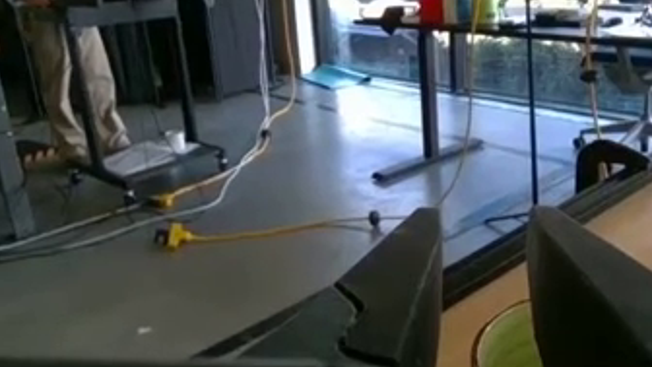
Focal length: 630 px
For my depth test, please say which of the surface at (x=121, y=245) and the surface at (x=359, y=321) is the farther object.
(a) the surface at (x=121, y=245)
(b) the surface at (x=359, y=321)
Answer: a
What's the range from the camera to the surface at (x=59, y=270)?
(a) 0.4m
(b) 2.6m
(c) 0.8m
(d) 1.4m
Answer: b
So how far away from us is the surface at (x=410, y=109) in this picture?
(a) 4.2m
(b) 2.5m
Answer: a
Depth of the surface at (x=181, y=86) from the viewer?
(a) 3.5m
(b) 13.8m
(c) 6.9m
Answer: a
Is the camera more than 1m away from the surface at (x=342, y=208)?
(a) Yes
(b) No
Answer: a
